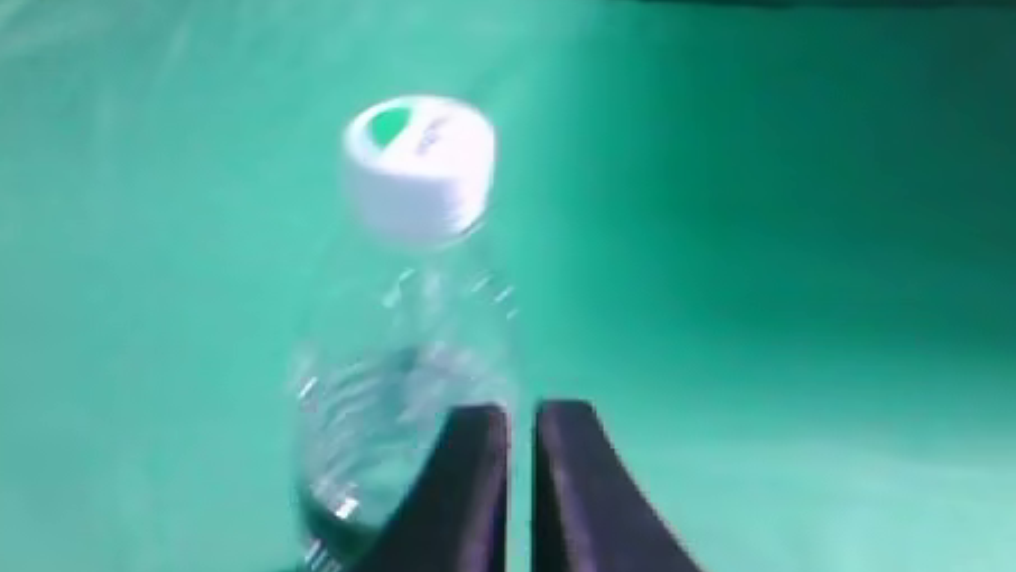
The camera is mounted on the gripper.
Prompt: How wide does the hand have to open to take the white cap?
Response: 1.1 inches

